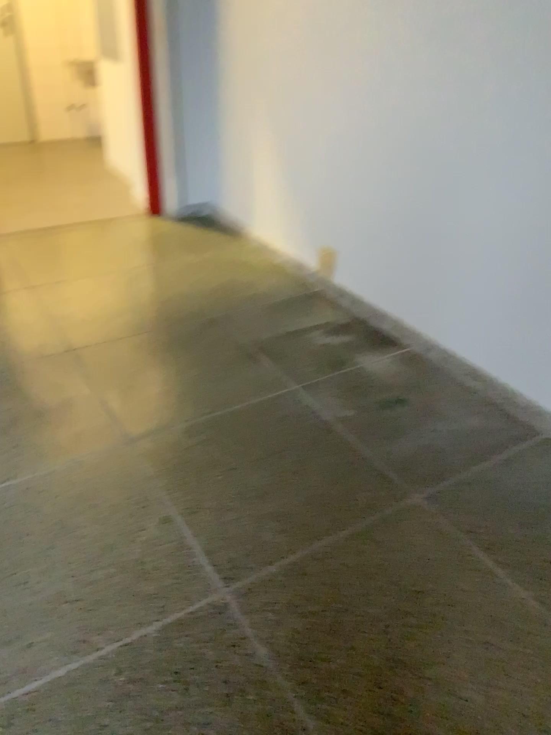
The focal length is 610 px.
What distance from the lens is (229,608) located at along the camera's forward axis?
154 centimetres

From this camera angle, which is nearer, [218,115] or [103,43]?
[218,115]

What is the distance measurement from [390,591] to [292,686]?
1.20 feet

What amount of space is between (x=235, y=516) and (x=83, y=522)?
0.44m

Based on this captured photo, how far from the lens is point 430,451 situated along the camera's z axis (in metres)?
2.09

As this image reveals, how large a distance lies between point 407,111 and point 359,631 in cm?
189

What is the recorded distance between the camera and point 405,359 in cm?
262

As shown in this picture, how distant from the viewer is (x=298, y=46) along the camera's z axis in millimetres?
2859

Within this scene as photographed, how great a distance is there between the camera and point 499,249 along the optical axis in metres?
2.17

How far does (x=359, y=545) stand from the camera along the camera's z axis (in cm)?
172

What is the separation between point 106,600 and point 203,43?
3.11 m

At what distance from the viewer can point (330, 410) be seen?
2.28 meters

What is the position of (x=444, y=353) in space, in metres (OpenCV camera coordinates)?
(0.71, -0.03, 2.53)

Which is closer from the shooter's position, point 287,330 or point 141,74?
point 287,330

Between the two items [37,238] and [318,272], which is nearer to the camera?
[318,272]

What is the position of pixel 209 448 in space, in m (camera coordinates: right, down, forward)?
(-0.22, 0.30, 2.07)

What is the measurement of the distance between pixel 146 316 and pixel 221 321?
356mm

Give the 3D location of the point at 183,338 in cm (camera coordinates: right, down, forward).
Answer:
(-40, -9, 270)

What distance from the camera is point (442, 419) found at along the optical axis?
2.25 m

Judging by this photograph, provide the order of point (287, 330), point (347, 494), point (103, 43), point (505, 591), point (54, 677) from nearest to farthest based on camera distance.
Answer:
point (54, 677) → point (505, 591) → point (347, 494) → point (287, 330) → point (103, 43)

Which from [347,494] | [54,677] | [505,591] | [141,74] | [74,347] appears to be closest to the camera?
[54,677]

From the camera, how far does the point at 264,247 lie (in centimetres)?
356

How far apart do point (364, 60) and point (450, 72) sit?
1.59ft
